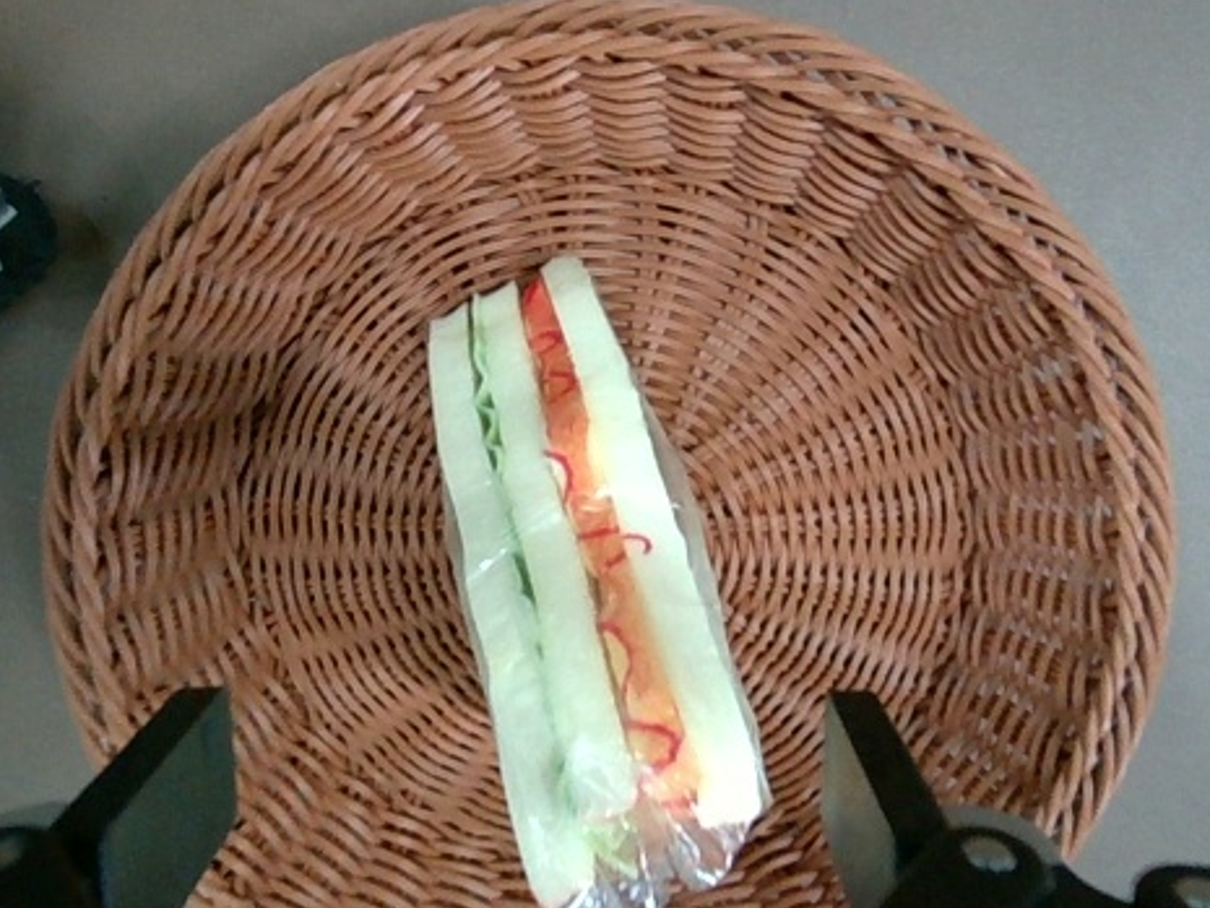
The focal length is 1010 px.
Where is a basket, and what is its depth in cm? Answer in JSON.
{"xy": [883, 352], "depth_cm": 29.0}
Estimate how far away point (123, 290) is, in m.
0.250
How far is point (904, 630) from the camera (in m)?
0.302
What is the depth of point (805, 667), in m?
0.304
